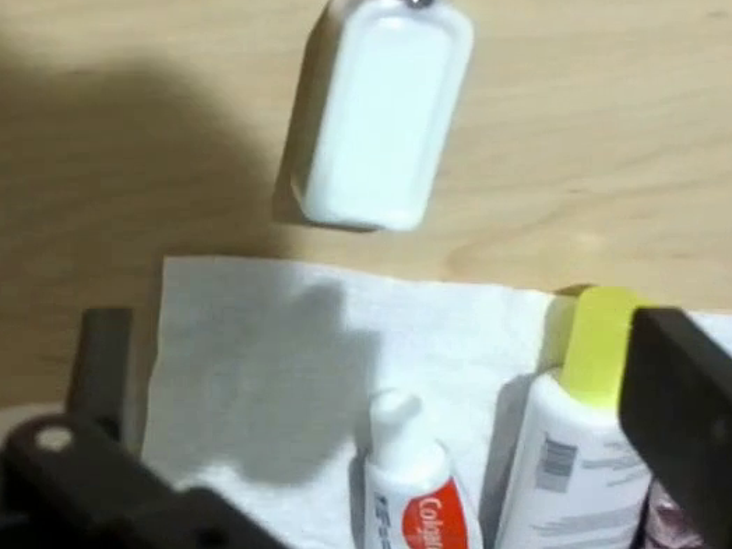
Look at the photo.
| point 215,456 depth beyond point 187,127 | 46 mm |
| nearest pick (point 94,84, point 648,430) | point 648,430 |
| d(point 608,432, point 94,84) | 168 mm |
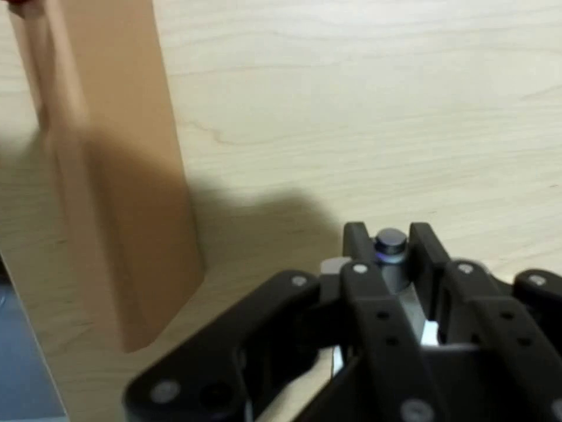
| nearest pick (point 77,213, point 470,195) | point 77,213 |
| d(point 549,160, point 119,36) | 245 mm |
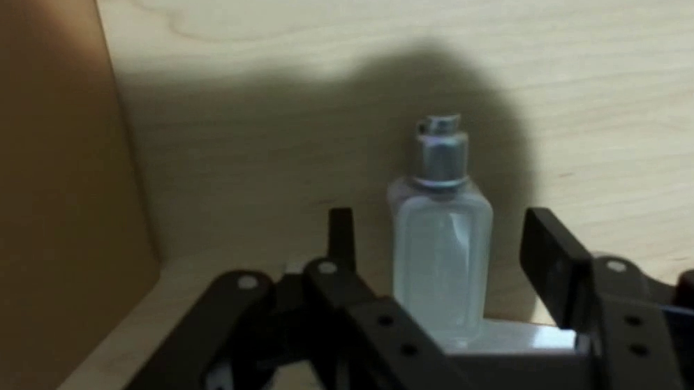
| nearest pick (point 520,68, point 625,371) | point 625,371 |
| d(point 172,351, point 520,68) | 129 mm |
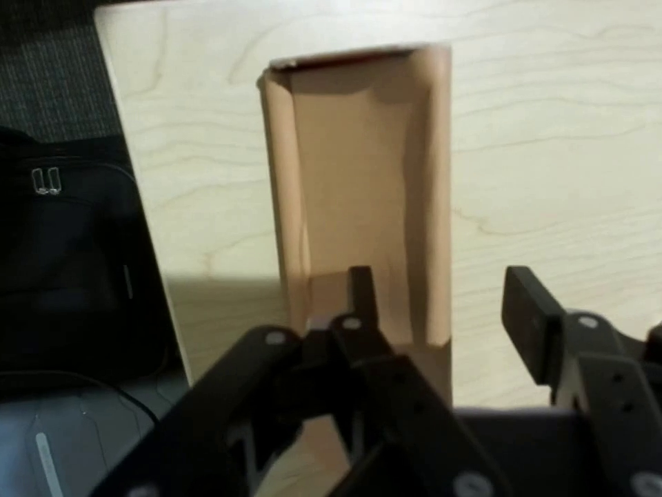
| nearest pick (point 636,110, point 154,62) | point 154,62 |
| d(point 336,219, point 328,311) | 39 mm |
